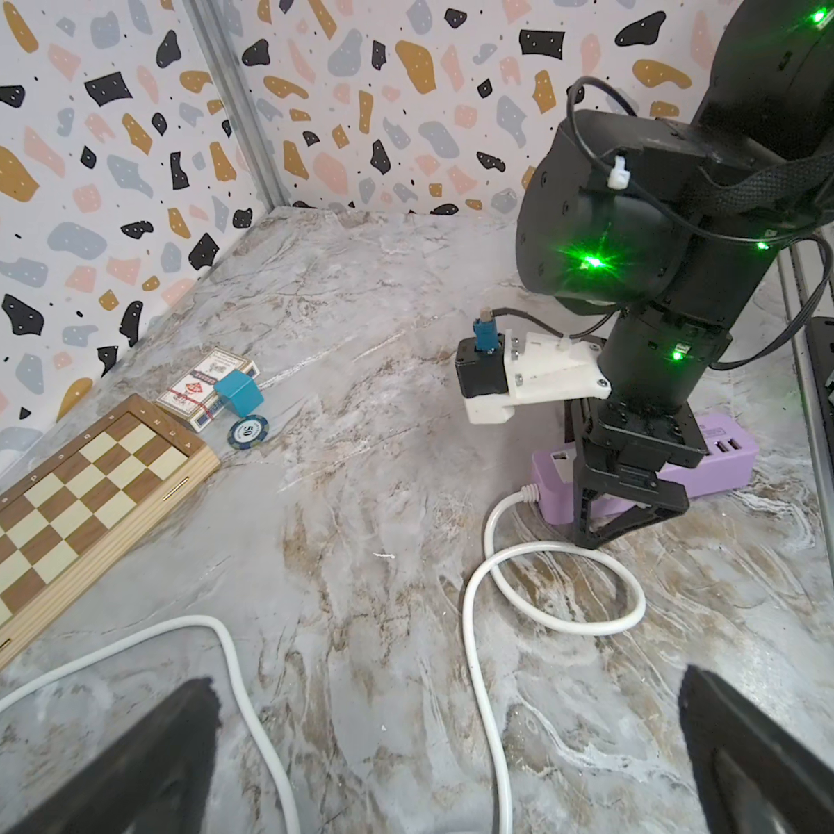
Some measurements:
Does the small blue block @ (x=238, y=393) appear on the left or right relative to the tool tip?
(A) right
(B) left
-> B
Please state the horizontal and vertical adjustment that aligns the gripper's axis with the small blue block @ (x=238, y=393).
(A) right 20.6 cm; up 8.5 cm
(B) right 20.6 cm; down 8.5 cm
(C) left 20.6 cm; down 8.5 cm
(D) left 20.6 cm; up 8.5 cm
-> C
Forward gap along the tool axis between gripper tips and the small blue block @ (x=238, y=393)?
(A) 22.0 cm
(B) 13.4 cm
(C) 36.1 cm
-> C
